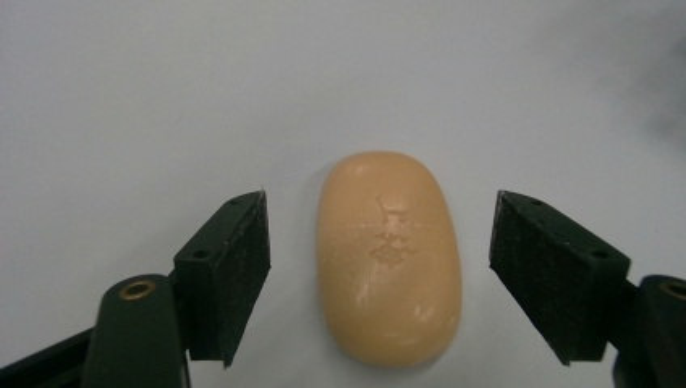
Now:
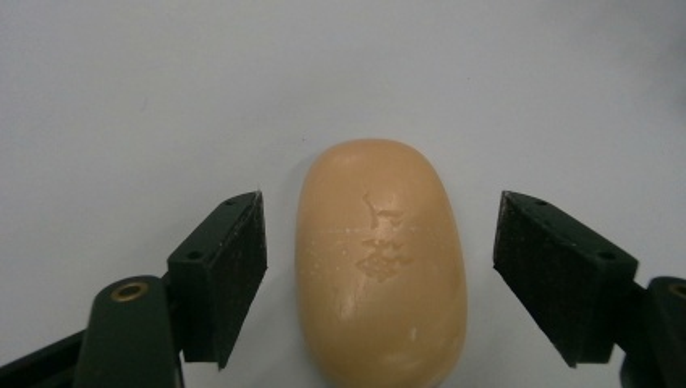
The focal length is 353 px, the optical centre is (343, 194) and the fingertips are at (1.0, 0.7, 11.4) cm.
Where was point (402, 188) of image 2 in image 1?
[408, 192]
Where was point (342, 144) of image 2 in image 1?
[355, 155]
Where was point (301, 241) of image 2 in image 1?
[322, 234]
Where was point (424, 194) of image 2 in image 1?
[427, 198]
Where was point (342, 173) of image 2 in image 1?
[356, 179]
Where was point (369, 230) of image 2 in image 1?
[380, 226]
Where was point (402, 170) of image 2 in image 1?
[407, 177]
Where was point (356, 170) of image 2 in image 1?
[369, 176]
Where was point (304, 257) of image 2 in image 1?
[326, 248]
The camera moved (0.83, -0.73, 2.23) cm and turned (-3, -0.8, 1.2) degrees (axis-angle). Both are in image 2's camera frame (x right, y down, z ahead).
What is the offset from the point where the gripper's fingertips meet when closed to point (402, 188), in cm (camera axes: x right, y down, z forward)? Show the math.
Same point in image 1: (408, 192)
Lens distortion: small
Corrected for the turn = (408, 192) rotated by (3, 0.8, -1.2) degrees = (413, 172)
Disparity in y = 172 - 188 = -16 px
Pixels from centre = 172 - 194 = -22 px
Depth = (focal length * move down - pixels from centre * move ahead) / disparity = (353 * (-0.73) - (-22) * 2.23) / (-16) = (-257.69 - (-49.06)) / (-16) = -208.63 / (-16) = 13.0 cm
Right of the camera = (x - centre x) * depth / focal length = (402 - 343) * 13.0 / 353 = 2.2 cm
Down from the camera = (y - centre y) * depth / focal length = (188 - 194) * 13.0 / 353 = -0.2 cm
Offset = (right, down, depth) - fingertips = (2.2, -0.2, 13.0) - (1.0, 0.7, 11.4) = (1.2, -0.9, 1.6) cm
Would the fingertips close on that exact spot? no
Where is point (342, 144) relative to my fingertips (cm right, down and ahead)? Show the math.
Same point in image 1: (355, 155)
Lens distortion: small
Corrected for the turn = (355, 155) rotated by (3, 0.8, -1.2) degrees = (359, 136)
Disparity in x = 359 - 342 = 17 px
Pixels from centre = 359 - 343 = 16 px
Depth = (focal length * move right - pixels from centre * move ahead) / disparity = (353 * 0.83 - 16 * 2.23) / 17 = (292.99 - 35.68) / 17 = 257.31 / 17 = 15.1 cm
Right of the camera = (x - centre x) * depth / focal length = (342 - 343) * 15.1 / 353 = 0.0 cm
Down from the camera = (y - centre y) * depth / focal length = (144 - 194) * 15.1 / 353 = -2.1 cm
Offset = (right, down, depth) - fingertips = (0.0, -2.1, 15.1) - (1.0, 0.7, 11.4) = (-1.0, -2.8, 3.7) cm
Would the fingertips close on that exact spot? no
